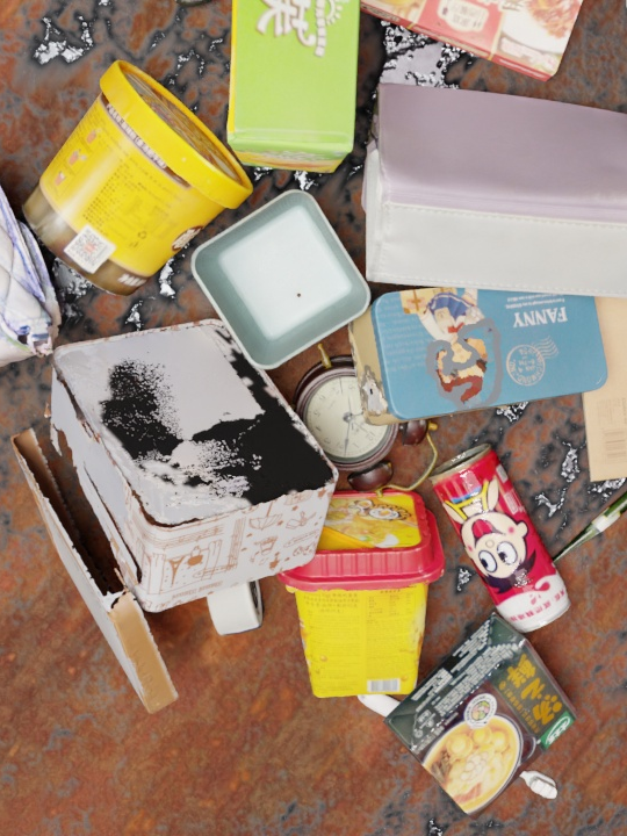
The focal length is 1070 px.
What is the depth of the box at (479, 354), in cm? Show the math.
Opposite edges: (356, 365), (600, 326)
Physical size across the line of sight: about 17.1 cm
Size in pixels = sqrt((600 - 356)^2 + (365 - 326)^2) = 247 px
Distance = focal length * physical size / size in pixels = 1070 * 17.1 / 247 = 74.1 cm
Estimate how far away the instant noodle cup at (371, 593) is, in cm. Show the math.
Opposite edges: (358, 492), (358, 696)
Physical size across the line of sight: about 14.8 cm
Size in pixels = 696 - 492 = 204 px
Distance = focal length * physical size / size in pixels = 1070 * 14.8 / 204 = 77.6 cm
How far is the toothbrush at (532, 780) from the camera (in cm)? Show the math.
Opposite edges: (363, 695), (558, 792)
Physical size across the line of sight: about 17.1 cm
Size in pixels = sqrt((558 - 363)^2 + (792 - 695)^2) = 218 px
Distance = focal length * physical size / size in pixels = 1070 * 17.1 / 218 = 83.9 cm
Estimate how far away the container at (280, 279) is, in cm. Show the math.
Opposite edges: (241, 219), (319, 343)
Physical size across the line of sight: about 9.9 cm
Size in pixels = sqrt((319 - 241)^2 + (343 - 219)^2) = 146 px
Distance = focal length * physical size / size in pixels = 1070 * 9.9 / 146 = 72.6 cm
